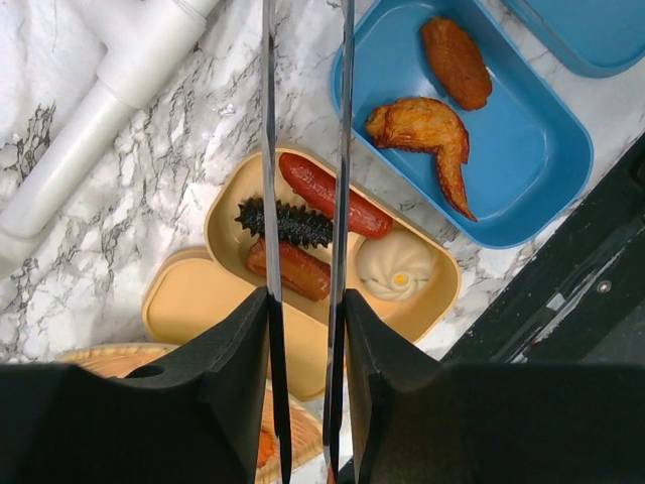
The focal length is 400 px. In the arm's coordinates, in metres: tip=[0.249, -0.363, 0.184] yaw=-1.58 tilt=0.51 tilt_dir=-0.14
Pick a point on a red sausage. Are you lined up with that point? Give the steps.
Red sausage: pixel (309, 180)
Going straight down, the gripper lands at: (301, 201)
Gap right in the picture ≈ 0.006 m
Gap up in the picture ≈ 0.017 m
Picture right, in the arm's axes = (cos(yaw), sin(yaw)) = (cos(-1.58), sin(-1.58)) = (-0.009, -1.000)
Picture up, in the arm's axes = (-sin(yaw), cos(yaw)) = (1.000, -0.009)
Move = gap right * picture right + gap up * picture up = 0.006 * (-0.009, -1.000) + 0.017 * (1.000, -0.009) = (0.017, -0.006) m
New position = tip + move = (0.249, -0.363) + (0.017, -0.006) = (0.266, -0.369) m
Length of the move = sqrt(0.017^2 + (-0.006)^2) = 0.018 m
Lined up (within 0.02 m)? 0.018 < 0.02, so yes
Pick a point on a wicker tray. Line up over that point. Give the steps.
Wicker tray: pixel (108, 360)
Going straight down, the gripper lands at: (301, 201)
Gap right in the picture ≈ -0.158 m
Gap up in the picture ≈ -0.126 m
Picture right, in the arm's axes = (cos(yaw), sin(yaw)) = (cos(-1.58), sin(-1.58)) = (-0.009, -1.000)
Picture up, in the arm's axes = (-sin(yaw), cos(yaw)) = (1.000, -0.009)
Move = gap right * picture right + gap up * picture up = -0.158 * (-0.009, -1.000) + (-0.126) * (1.000, -0.009) = (-0.125, 0.159) m
New position = tip + move = (0.249, -0.363) + (-0.125, 0.159) = (0.124, -0.204) m
Length of the move = sqrt((-0.125)^2 + 0.159^2) = 0.202 m
Lined up before moving (within 0.02 m)? 0.202 >= 0.02, so no
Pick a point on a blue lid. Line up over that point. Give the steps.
Blue lid: pixel (597, 35)
Going straight down, the gripper lands at: (301, 201)
Gap right in the picture ≈ 0.203 m
Gap up in the picture ≈ 0.111 m
Picture right, in the arm's axes = (cos(yaw), sin(yaw)) = (cos(-1.58), sin(-1.58)) = (-0.009, -1.000)
Picture up, in the arm's axes = (-sin(yaw), cos(yaw)) = (1.000, -0.009)
Move = gap right * picture right + gap up * picture up = 0.203 * (-0.009, -1.000) + 0.111 * (1.000, -0.009) = (0.109, -0.204) m
New position = tip + move = (0.249, -0.363) + (0.109, -0.204) = (0.358, -0.567) m
Length of the move = sqrt(0.109^2 + (-0.204)^2) = 0.231 m
Lined up before moving (within 0.02 m)? 0.231 >= 0.02, so no
